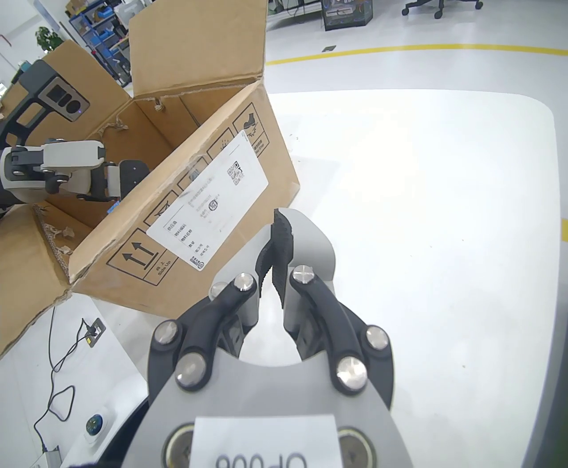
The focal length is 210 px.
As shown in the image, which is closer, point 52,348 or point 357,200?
point 357,200

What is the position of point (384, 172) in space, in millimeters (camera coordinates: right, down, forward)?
(152, -75, 292)

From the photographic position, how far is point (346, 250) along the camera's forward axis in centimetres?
25.3

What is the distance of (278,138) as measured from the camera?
249 mm

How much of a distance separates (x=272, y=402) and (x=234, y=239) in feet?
0.630

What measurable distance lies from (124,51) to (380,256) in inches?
249.38

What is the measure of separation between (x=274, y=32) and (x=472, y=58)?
8.761 feet

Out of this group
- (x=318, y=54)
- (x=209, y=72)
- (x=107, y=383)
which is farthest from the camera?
(x=318, y=54)

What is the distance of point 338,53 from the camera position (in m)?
1.904

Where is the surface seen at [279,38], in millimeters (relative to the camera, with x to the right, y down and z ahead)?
(64, -2461, 2676)

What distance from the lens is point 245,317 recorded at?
0.274ft

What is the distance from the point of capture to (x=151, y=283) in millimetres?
175

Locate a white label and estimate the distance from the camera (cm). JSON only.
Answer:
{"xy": [208, 199], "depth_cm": 19.5}

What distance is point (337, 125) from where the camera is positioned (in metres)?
0.379

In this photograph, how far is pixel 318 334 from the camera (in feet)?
0.233

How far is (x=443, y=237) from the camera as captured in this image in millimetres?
220

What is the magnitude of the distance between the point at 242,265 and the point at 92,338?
57.60 inches

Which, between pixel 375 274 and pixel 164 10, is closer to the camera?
pixel 375 274
